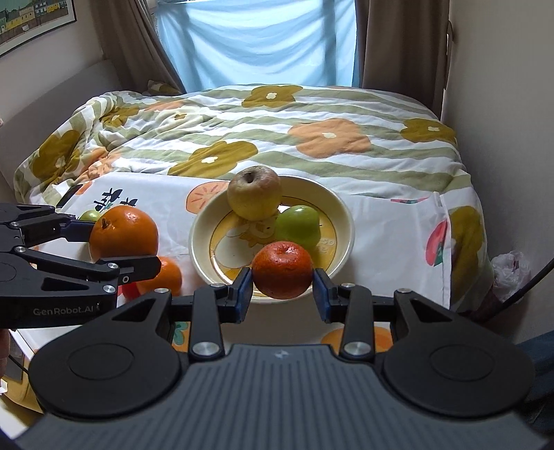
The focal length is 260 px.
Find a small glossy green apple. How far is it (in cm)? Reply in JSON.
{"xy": [297, 225], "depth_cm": 28.3}
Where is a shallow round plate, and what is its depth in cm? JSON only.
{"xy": [224, 242], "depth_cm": 33.0}
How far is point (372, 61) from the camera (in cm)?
114.5
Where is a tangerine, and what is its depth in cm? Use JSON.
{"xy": [124, 232], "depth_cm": 15.7}
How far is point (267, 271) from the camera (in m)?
0.13
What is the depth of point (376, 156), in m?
0.76
